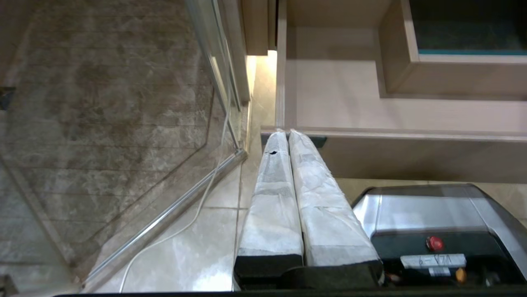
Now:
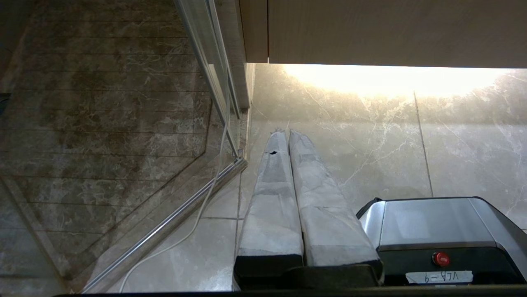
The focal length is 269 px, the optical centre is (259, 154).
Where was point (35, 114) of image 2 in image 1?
[39, 106]
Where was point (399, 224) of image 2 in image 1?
[394, 210]
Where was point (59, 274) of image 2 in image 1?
[64, 262]
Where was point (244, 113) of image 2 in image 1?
[245, 105]
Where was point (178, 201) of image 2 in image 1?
[180, 191]
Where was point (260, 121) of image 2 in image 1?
[260, 114]
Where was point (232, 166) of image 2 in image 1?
[233, 156]
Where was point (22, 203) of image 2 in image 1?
[28, 193]
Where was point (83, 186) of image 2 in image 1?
[88, 176]
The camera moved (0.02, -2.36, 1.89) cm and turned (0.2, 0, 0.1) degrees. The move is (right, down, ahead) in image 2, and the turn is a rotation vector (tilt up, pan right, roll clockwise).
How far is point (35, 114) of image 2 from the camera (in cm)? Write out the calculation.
Match in image 1: (39, 106)
Lens distortion: small
Corrected for the turn = (39, 106) rotated by (-0.2, 0, -0.1) degrees = (39, 107)
Parallax in y = 107 − 114 = -7 px, too small to triangulate
Depth ≈ 90.5 cm
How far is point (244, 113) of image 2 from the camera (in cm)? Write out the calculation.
Match in image 1: (245, 105)
Lens distortion: small
Corrected for the turn = (245, 105) rotated by (-0.2, 0, -0.1) degrees = (245, 106)
Parallax in y = 106 − 113 = -7 px, too small to triangulate
Depth ≈ 87.3 cm
